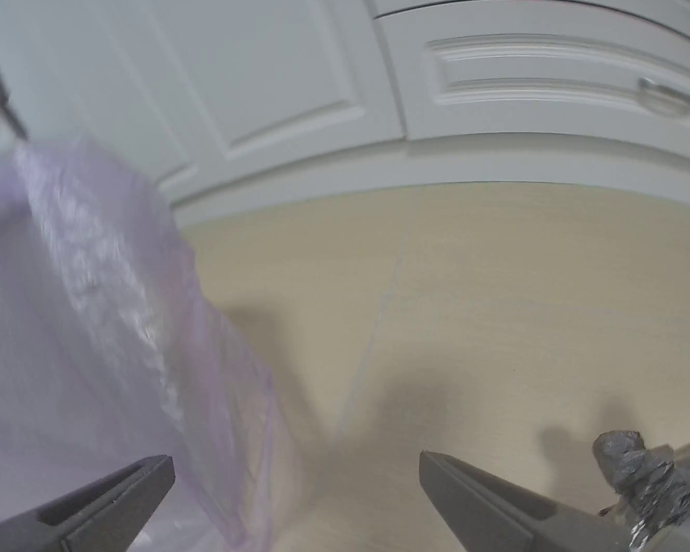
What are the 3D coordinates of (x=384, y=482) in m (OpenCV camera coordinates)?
(0.034, 0.143, 0.158)

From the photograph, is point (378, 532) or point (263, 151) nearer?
point (378, 532)

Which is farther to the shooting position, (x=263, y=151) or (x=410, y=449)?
(x=263, y=151)

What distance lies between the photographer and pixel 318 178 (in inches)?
20.06

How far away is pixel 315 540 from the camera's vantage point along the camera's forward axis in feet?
0.434

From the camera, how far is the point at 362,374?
0.231 meters

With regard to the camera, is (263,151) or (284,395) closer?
(284,395)

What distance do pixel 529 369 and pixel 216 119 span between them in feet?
2.001

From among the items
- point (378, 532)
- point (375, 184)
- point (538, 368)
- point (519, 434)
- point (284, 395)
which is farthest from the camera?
point (375, 184)

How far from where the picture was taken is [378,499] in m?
0.150

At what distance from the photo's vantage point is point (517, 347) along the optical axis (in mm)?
211

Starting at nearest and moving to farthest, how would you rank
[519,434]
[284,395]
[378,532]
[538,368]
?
[378,532]
[519,434]
[538,368]
[284,395]

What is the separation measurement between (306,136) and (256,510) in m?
0.518

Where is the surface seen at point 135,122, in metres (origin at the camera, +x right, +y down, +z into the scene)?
(-0.476, -0.398, 0.494)

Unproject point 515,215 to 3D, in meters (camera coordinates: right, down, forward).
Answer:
(0.227, -0.085, 0.340)

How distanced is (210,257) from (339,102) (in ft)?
1.197

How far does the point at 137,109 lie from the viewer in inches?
18.41

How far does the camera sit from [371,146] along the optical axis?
1.442ft

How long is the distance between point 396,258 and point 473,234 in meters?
0.102

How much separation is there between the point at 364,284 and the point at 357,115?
27.4cm

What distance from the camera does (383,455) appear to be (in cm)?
17.4

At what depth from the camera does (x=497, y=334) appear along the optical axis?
0.741ft

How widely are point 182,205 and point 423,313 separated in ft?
2.319
